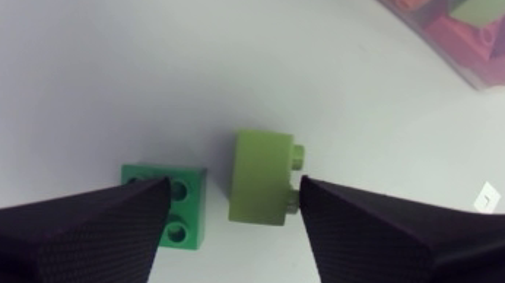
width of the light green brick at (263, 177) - 0.02 metres.
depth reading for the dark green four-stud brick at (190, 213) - 0.12 metres.
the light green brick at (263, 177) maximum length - 0.03 metres.
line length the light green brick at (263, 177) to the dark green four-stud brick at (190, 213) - 0.03 metres.
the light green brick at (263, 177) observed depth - 0.11 metres.
